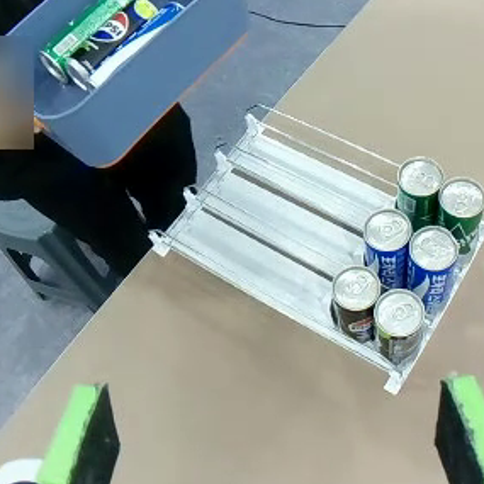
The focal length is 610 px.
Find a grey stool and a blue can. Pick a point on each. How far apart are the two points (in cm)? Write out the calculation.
Grey stool: pixel (21, 230), depth: about 147.1 cm
Blue can: pixel (432, 257), depth: about 61.5 cm
Difference in the image plane: about 81.9 cm
Depth difference = 147.1 - 61.5 = 85.6 cm
Straight-line distance = sqrt(difference in the image plane^2 + depth difference^2) = sqrt(81.9^2 + 85.6^2) = 118.5 cm
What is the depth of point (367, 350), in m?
0.706
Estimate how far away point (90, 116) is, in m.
0.610
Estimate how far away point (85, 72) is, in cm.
67.0
